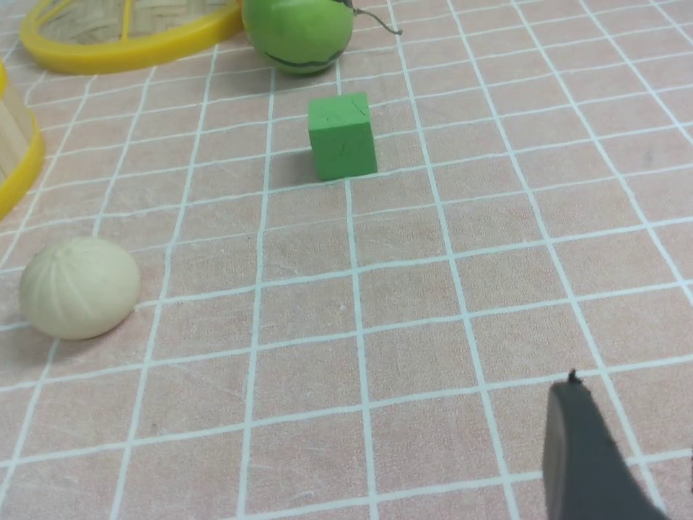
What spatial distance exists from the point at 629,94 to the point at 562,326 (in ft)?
0.645

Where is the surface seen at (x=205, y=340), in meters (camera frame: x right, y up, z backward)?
(-0.065, -0.037, -0.307)

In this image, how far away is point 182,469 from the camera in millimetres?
258

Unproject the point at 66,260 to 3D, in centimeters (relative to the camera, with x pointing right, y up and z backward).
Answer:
(-12.5, 0.0, -30.3)

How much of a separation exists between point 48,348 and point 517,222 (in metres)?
0.237

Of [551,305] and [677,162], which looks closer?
[551,305]

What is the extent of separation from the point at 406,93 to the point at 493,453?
27.5cm

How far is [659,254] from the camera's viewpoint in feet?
0.980

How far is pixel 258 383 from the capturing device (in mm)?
283

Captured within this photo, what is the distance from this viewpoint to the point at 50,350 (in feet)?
1.046

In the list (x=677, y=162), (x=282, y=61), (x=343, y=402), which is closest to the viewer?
(x=343, y=402)

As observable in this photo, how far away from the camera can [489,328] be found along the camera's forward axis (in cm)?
28.3

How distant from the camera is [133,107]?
0.488m

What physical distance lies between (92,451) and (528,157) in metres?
0.265

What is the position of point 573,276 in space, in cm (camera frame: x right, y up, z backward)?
(10.5, -0.7, -29.8)

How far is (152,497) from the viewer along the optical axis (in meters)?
0.252

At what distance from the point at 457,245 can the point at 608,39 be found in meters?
0.232

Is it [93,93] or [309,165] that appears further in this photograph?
[93,93]

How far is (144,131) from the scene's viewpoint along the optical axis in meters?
0.460

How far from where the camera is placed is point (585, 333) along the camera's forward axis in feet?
0.897

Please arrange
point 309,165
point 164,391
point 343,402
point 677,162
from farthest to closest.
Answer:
point 309,165 → point 677,162 → point 164,391 → point 343,402

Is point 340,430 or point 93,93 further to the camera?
point 93,93

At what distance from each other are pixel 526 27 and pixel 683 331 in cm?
30.0
